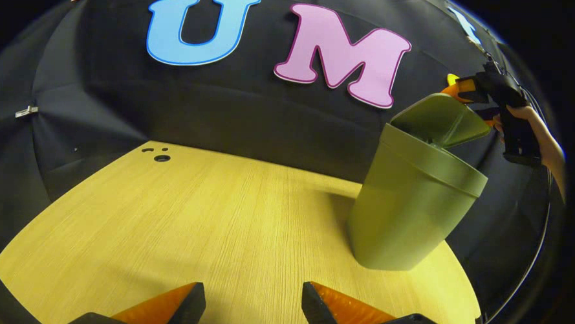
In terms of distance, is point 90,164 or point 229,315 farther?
point 90,164

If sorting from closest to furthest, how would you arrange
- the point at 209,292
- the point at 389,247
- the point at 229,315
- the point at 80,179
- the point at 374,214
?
1. the point at 229,315
2. the point at 209,292
3. the point at 389,247
4. the point at 374,214
5. the point at 80,179

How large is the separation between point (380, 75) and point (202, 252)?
26.56 inches

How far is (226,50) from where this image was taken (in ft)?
1.620

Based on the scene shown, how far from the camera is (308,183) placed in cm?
69.2

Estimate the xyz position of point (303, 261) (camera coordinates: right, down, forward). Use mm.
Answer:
(38, 212, 355)

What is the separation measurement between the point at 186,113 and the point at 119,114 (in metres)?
0.286

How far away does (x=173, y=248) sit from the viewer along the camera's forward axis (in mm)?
291

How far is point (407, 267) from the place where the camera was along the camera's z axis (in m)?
0.377

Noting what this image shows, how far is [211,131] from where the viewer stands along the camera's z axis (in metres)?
0.650

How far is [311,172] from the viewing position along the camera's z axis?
30.67 inches

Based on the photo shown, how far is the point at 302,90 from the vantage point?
57.1 cm

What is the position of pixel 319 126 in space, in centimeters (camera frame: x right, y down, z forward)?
(10.0, -12.8, 63.5)

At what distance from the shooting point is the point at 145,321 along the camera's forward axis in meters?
0.055

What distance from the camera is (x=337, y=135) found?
2.134ft

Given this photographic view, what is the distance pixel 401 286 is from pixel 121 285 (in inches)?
21.66

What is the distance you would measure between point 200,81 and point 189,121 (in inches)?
6.37

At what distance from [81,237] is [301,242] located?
1.506 feet

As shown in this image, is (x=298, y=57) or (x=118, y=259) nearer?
(x=118, y=259)

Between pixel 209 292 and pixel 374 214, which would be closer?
pixel 209 292

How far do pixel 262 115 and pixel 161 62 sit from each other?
1.246ft

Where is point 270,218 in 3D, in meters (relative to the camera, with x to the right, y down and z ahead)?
(-0.037, 0.146, 0.461)

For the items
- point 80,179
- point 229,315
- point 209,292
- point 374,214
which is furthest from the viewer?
point 80,179
